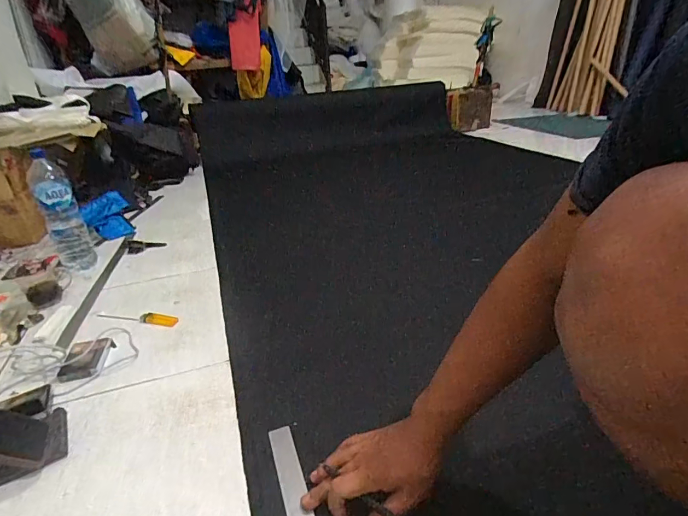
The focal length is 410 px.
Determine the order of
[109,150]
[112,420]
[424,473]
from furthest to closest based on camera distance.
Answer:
1. [109,150]
2. [112,420]
3. [424,473]

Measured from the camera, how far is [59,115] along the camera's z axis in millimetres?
1472

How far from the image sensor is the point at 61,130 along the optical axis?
139.5 cm

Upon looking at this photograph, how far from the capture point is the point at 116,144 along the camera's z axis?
1.719 meters

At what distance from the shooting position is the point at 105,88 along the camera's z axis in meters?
2.154

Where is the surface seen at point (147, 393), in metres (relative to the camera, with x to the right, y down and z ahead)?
(-0.318, 0.219, 0.666)

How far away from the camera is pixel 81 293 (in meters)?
0.983

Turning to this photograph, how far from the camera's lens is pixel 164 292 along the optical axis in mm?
957

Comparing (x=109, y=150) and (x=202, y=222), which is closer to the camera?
(x=202, y=222)

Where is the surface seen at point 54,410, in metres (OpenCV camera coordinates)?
(-0.436, 0.230, 0.619)

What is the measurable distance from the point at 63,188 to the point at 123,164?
2.675ft

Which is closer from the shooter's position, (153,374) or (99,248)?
(153,374)

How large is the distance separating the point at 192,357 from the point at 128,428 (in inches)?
6.33

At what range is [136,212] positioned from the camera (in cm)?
149.9

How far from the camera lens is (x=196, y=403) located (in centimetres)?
63.6

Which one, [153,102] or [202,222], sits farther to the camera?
[153,102]

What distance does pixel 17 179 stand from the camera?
120.9 cm

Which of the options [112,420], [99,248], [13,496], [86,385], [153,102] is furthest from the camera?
[153,102]

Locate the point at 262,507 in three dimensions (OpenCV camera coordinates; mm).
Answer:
(-96, 294, 484)

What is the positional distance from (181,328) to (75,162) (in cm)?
103.5

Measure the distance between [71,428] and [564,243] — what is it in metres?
0.684

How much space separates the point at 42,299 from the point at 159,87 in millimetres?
1521

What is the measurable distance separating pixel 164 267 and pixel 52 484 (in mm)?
623
